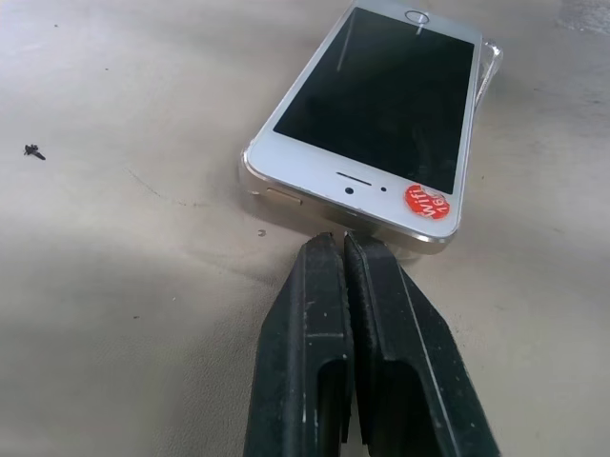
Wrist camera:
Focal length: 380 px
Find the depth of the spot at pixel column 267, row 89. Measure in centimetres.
The distance between the lens and the spot at pixel column 267, row 89 is 13.4 cm.
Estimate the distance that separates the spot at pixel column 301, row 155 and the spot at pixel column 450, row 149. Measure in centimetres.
The Euclidean distance from the spot at pixel column 301, row 155 to the spot at pixel column 450, row 149 measures 4.6 cm.
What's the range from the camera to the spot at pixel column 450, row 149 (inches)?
Along the camera's viewing axis, the spot at pixel column 450, row 149 is 4.4 in out.
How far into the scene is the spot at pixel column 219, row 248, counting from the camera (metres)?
Looking through the camera, the spot at pixel column 219, row 248 is about 0.096 m away.
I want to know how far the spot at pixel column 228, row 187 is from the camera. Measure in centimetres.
Looking through the camera, the spot at pixel column 228, row 187 is about 10.8 cm away.
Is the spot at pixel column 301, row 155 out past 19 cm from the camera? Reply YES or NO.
NO
